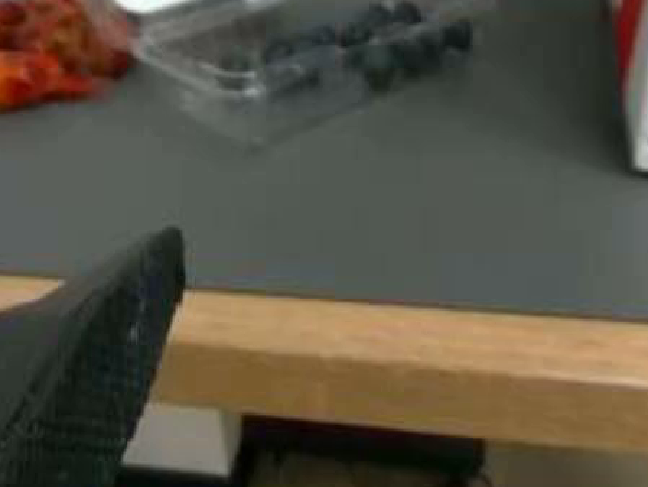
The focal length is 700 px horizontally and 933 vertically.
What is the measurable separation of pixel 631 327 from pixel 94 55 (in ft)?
1.089

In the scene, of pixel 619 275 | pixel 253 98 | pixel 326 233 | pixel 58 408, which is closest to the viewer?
pixel 58 408

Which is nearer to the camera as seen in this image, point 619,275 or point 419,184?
point 619,275

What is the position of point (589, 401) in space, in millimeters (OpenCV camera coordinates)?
(80, 36, 205)

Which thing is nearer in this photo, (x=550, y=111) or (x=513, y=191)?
(x=513, y=191)

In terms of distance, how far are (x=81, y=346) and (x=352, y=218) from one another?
0.201 meters

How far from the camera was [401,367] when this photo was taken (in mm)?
219

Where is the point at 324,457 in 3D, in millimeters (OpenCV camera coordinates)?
(2, 291, 1290)

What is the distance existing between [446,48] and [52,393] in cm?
37.0

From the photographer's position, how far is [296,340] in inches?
9.11

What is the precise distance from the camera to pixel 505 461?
124.7 centimetres

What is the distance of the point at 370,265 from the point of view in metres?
0.261

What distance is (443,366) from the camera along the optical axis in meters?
0.216

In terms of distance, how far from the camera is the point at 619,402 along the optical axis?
0.203 meters

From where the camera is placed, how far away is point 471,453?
120.7 cm

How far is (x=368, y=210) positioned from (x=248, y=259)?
2.09 inches

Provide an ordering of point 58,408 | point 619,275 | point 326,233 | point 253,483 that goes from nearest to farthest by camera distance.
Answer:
point 58,408 → point 619,275 → point 326,233 → point 253,483

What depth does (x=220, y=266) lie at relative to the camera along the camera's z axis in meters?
0.268

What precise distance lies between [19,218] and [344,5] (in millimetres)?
260

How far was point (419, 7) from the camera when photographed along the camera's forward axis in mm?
458

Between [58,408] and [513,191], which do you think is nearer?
[58,408]

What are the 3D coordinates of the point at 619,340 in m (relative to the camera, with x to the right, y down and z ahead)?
(0.094, 0.023, 0.216)

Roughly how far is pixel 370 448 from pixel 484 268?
103.5 centimetres
